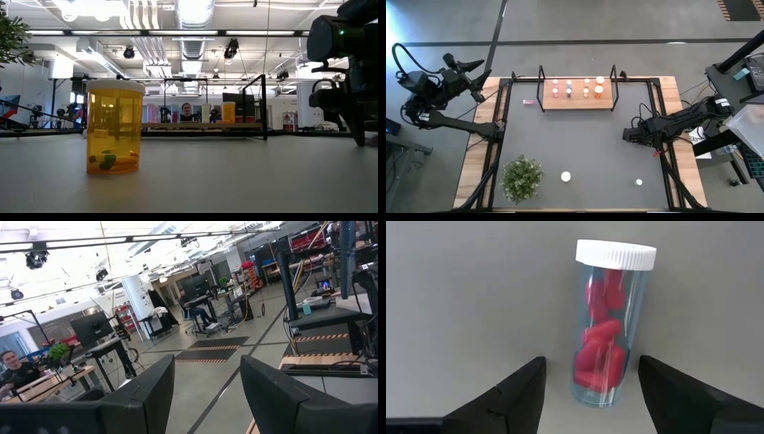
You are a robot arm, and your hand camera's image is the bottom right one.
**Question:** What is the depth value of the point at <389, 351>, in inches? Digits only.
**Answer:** 3.9

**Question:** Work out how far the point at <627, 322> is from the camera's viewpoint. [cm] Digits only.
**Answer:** 8.7

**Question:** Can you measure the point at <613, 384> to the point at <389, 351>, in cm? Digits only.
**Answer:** 9.8

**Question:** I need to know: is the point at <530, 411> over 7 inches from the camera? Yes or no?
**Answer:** No

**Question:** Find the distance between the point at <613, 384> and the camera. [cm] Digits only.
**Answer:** 9.4

